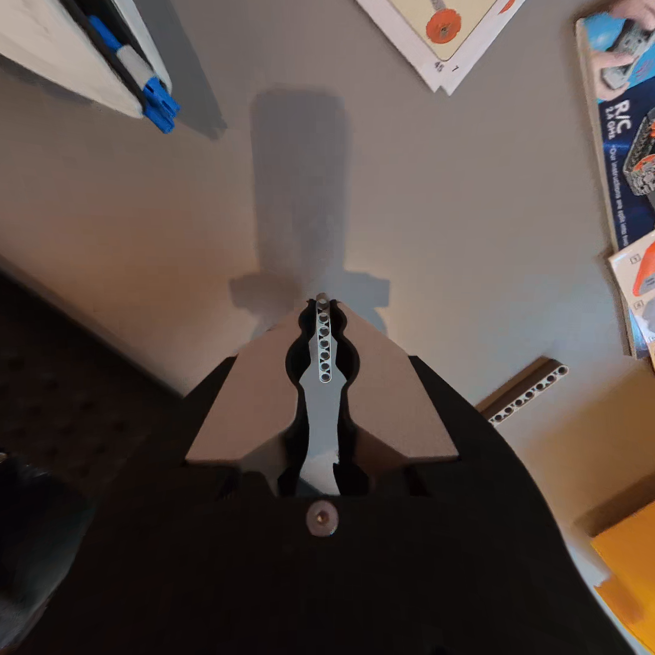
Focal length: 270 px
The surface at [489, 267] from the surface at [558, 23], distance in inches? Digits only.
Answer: 4.4
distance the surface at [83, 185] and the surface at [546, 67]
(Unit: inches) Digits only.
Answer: 9.6
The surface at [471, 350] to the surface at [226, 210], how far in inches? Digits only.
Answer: 6.7
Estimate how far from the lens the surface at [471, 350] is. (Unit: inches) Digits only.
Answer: 7.0
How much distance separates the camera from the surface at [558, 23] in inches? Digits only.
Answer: 5.0
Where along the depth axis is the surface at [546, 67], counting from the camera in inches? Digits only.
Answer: 5.2
